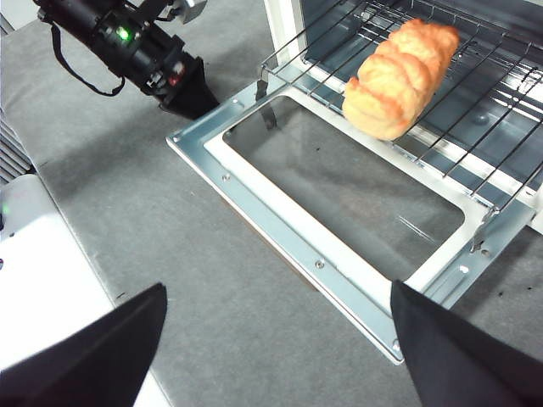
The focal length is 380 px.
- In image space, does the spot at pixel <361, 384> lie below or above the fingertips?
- below
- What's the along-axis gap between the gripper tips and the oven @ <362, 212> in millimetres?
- ~228 millimeters
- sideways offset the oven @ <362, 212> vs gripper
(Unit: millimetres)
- right by 79 millimeters
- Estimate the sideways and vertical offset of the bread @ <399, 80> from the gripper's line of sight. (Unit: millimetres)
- right by 86 millimeters; up by 54 millimeters
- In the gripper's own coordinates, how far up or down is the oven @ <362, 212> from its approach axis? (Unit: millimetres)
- down by 67 millimeters
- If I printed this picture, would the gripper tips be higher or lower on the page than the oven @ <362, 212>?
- lower
